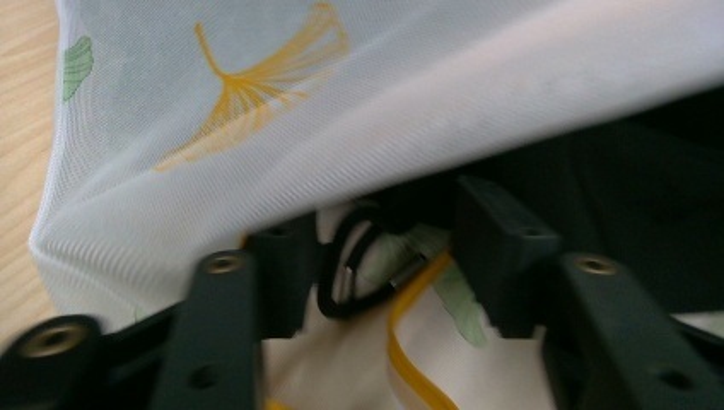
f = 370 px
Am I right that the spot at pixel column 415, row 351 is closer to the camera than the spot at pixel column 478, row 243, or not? Nope.
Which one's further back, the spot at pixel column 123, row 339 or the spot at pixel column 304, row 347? The spot at pixel column 304, row 347.
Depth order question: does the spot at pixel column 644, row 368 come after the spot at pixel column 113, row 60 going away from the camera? Nope.
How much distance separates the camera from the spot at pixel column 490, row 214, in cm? Around 8.3 cm.
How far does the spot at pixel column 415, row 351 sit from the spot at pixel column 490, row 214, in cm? Around 7.5 cm.
